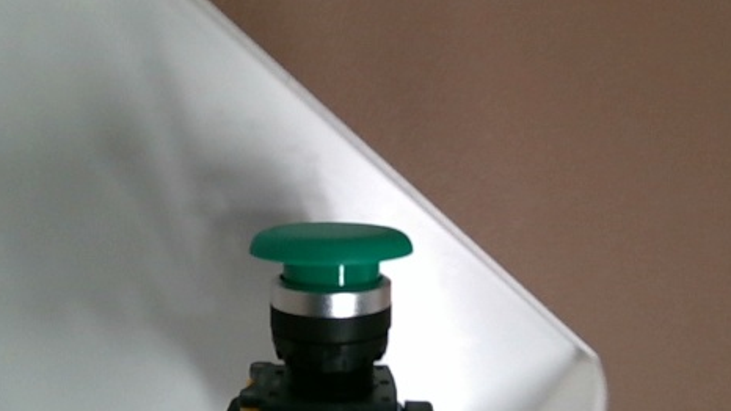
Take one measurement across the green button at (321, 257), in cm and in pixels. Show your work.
True size ≈ 3.1 cm
Edges: (259, 257), (396, 257)
Apparent size = 396 - 259 = 137 px
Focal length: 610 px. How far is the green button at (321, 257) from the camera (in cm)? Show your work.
Depth = focal length * true size / apparent size = 610 * 3.1 / 137 = 13.8 cm
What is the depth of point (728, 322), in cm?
32.0
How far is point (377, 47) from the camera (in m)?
0.279
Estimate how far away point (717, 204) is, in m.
0.314
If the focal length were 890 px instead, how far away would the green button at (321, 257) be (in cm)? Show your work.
Depth = focal length * true size / apparent size = 890 * 3.1 / 137 = 20.1 cm
